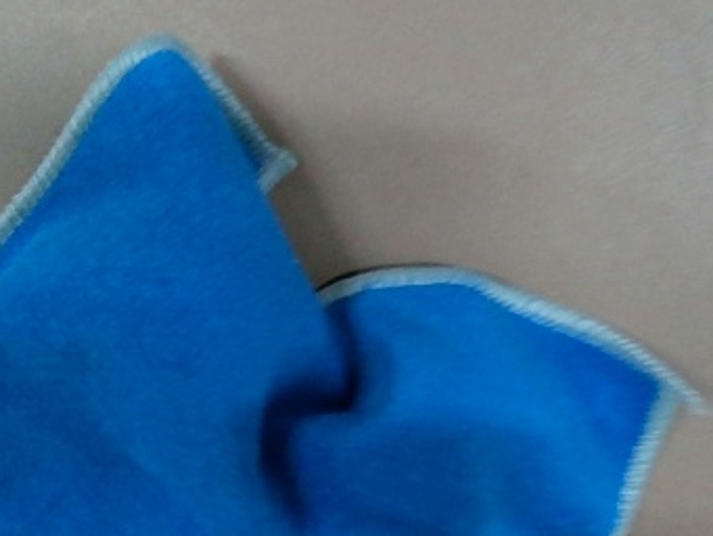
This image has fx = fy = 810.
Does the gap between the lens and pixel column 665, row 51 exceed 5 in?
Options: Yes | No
Yes
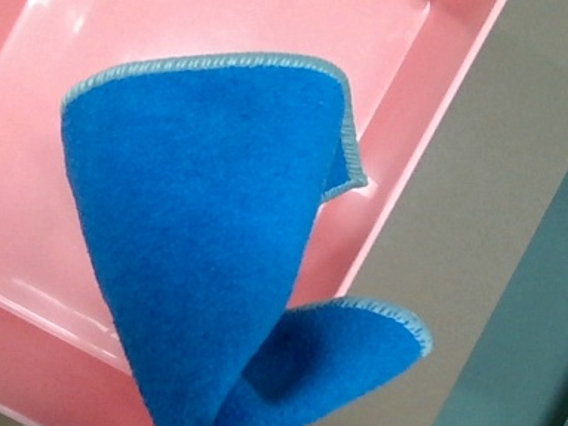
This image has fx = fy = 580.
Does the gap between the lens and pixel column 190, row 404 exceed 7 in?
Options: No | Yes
No
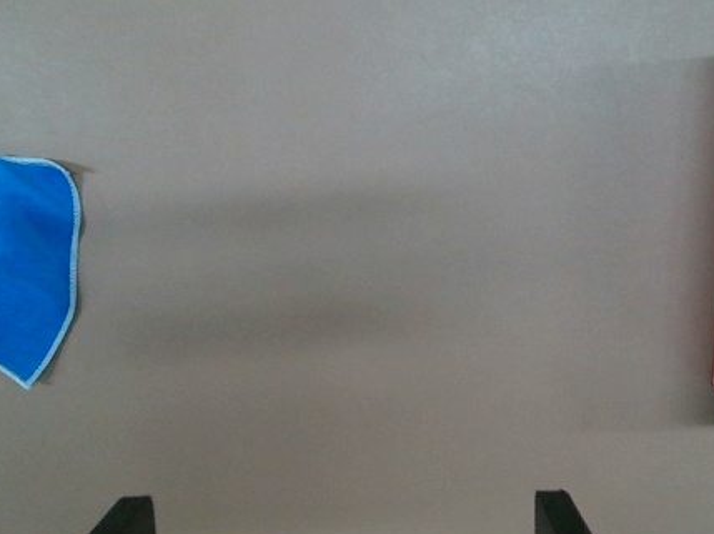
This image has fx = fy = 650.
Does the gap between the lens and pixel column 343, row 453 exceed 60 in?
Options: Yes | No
No
